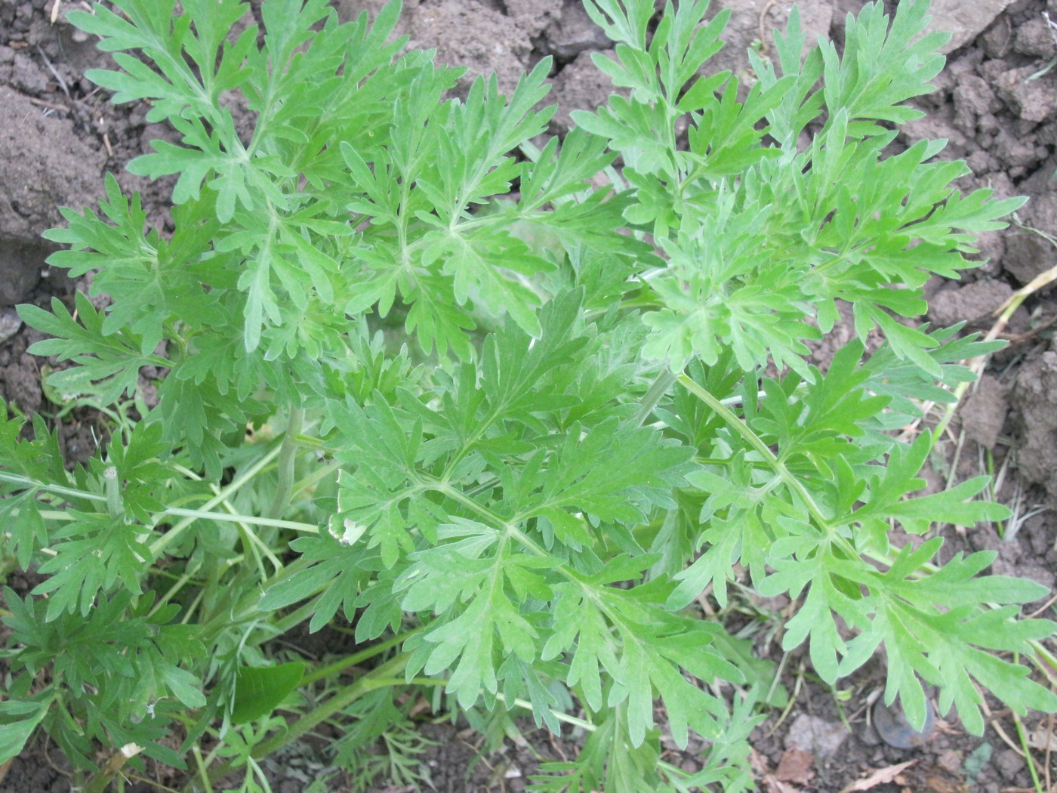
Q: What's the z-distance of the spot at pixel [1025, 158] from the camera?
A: Its depth is about 77.4 centimetres.
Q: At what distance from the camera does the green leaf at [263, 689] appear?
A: It's 58.6 centimetres away.
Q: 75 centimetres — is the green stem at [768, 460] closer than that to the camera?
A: yes
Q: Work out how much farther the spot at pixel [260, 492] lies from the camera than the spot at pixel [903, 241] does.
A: Just about 18.6 centimetres.
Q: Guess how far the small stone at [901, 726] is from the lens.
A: It's about 73.9 centimetres away.
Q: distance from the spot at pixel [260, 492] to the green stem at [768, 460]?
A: Straight line: 27.9 centimetres.
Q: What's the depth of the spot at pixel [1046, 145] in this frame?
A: 77.4 centimetres, roughly.
